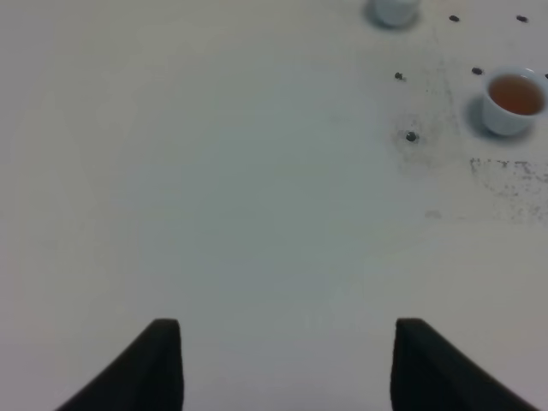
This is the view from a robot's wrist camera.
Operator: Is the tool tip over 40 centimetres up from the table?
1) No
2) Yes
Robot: 1
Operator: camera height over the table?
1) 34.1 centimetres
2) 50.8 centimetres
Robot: 1
